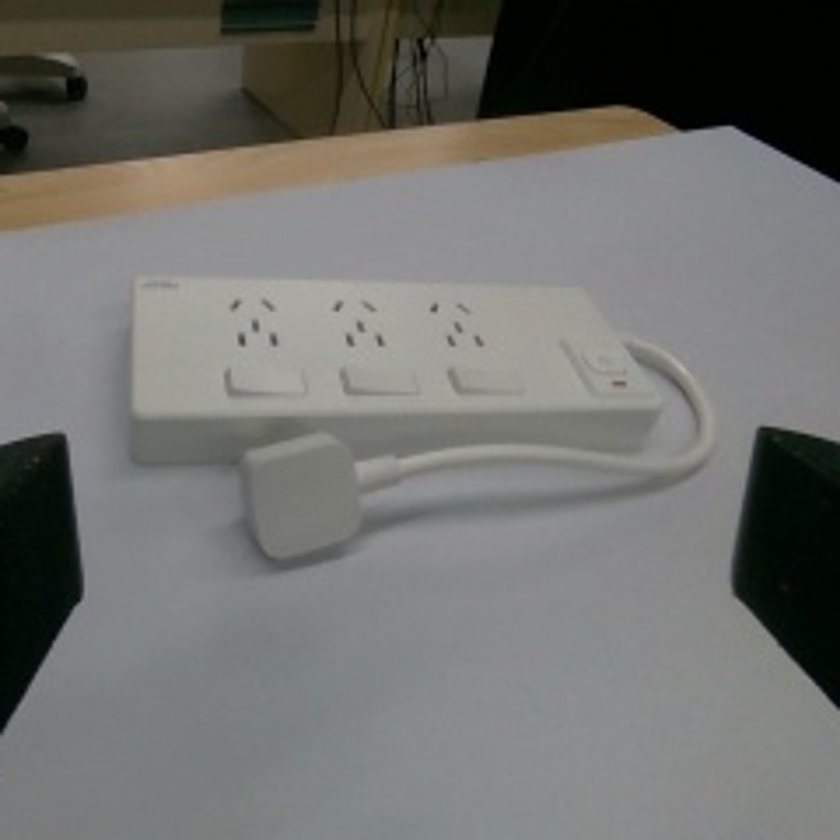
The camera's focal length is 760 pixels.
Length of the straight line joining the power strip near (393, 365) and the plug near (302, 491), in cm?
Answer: 8.0
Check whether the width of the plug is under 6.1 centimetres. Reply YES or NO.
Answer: YES
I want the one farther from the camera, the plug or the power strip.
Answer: power strip
